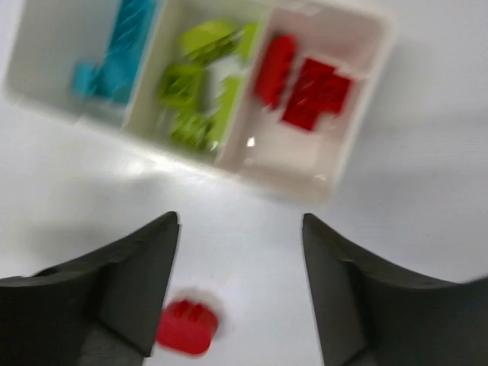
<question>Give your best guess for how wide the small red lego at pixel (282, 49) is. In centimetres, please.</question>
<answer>2.4 centimetres</answer>
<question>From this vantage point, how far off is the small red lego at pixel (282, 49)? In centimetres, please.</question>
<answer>25.5 centimetres</answer>
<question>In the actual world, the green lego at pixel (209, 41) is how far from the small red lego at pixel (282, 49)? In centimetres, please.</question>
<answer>6.5 centimetres</answer>
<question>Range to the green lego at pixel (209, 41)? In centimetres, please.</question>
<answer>26.2 centimetres</answer>
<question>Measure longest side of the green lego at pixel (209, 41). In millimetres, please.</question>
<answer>51 millimetres</answer>
